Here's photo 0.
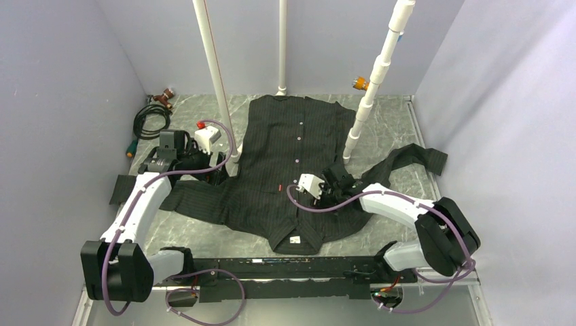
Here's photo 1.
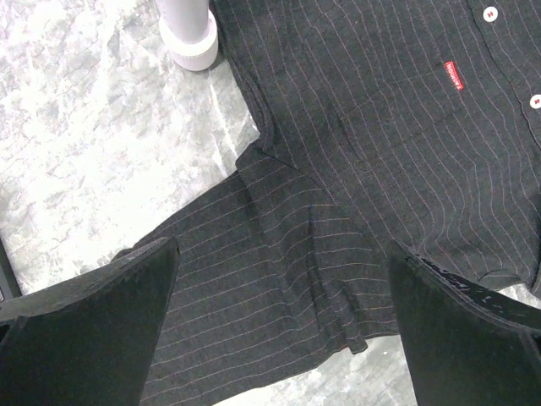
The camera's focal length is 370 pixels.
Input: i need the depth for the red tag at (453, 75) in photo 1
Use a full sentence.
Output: The camera depth at the red tag at (453, 75) in photo 1 is 28.6 cm.
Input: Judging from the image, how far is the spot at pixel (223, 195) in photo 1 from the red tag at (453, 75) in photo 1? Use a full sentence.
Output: A straight line from the spot at pixel (223, 195) in photo 1 to the red tag at (453, 75) in photo 1 would be 20.9 cm long.
